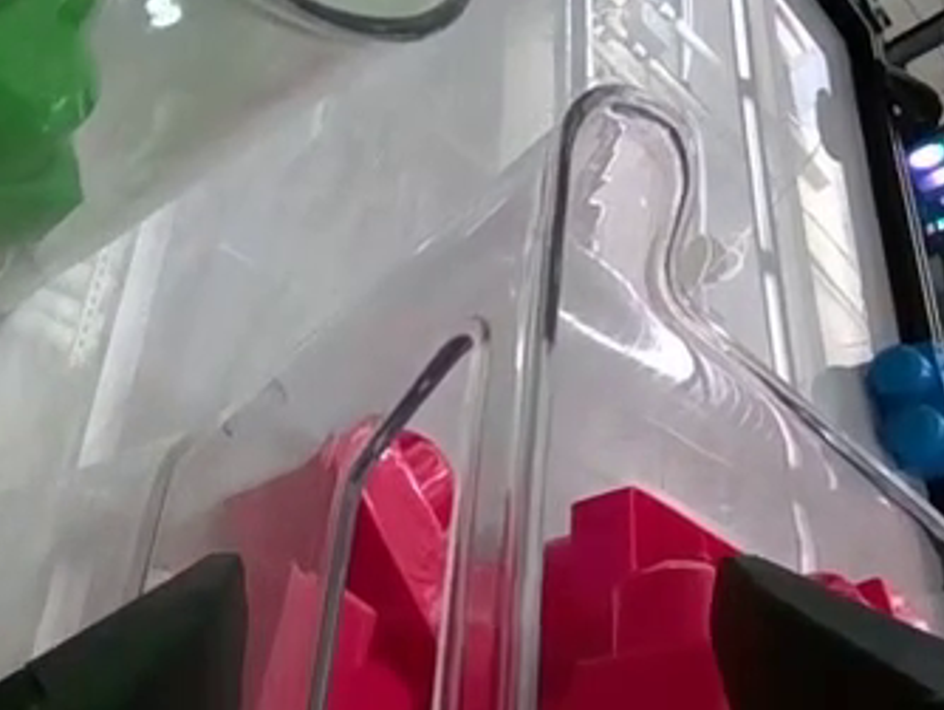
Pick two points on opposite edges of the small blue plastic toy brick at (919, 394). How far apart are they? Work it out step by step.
Actual span ≈ 6.9 cm
Endpoints: (908, 346), (939, 475)
Apparent span = √((939 - 908)² + (475 - 346)²) = 133 px
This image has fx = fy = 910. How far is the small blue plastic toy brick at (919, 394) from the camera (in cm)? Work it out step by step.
Distance = focal length · actual span / apparent span = 910 · 6.9 / 133 = 47.2 cm
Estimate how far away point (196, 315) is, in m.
0.204
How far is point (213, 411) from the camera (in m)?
0.200
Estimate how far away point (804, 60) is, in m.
0.585
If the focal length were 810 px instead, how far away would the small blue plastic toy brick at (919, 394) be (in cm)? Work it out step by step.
Distance = focal length · actual span / apparent span = 810 · 6.9 / 133 = 42.0 cm
